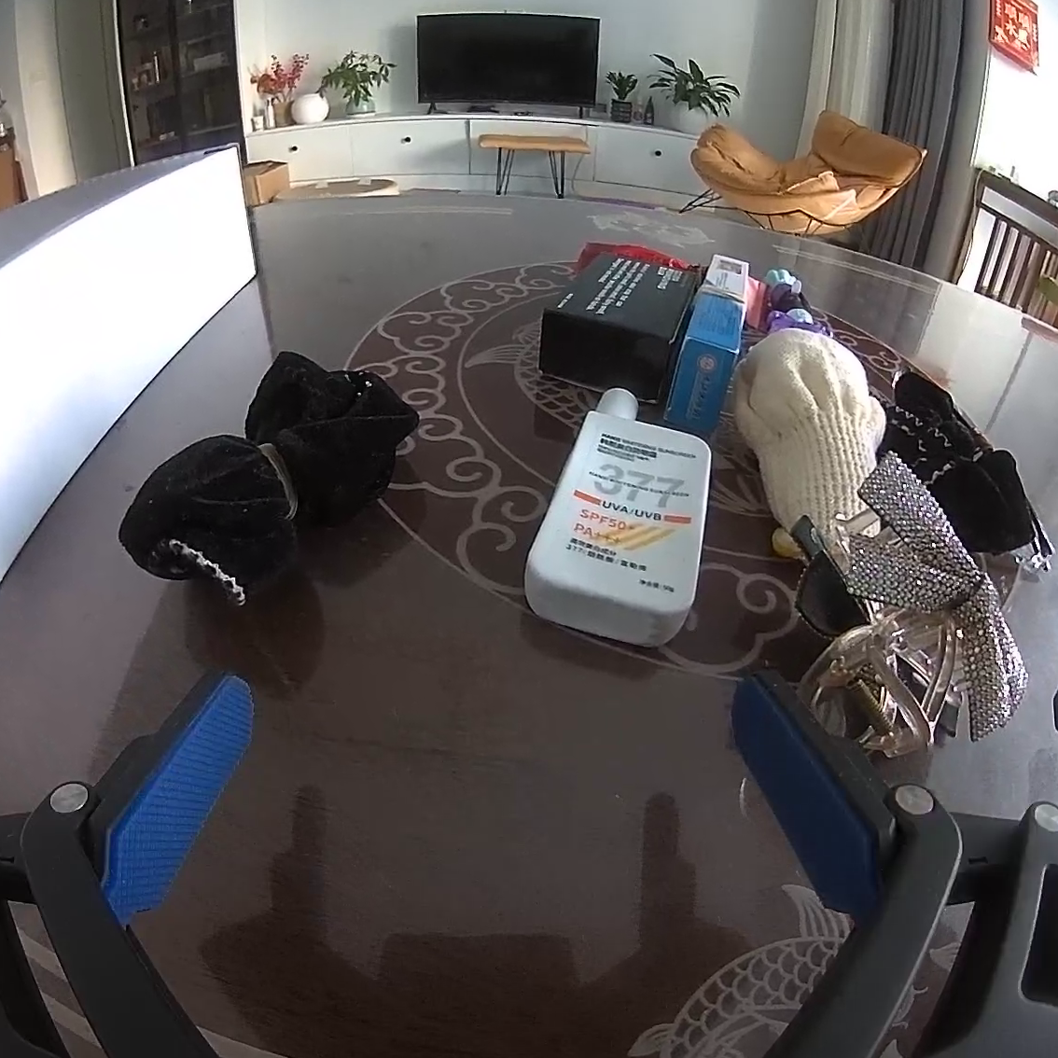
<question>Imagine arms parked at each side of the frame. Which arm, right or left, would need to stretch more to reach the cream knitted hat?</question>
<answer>left</answer>
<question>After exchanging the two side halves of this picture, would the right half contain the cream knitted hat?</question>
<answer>no</answer>
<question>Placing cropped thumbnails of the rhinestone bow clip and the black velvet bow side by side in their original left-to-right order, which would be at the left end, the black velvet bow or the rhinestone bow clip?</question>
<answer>the black velvet bow</answer>
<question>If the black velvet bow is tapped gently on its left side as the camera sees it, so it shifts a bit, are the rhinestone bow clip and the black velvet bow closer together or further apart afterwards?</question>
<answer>closer together</answer>
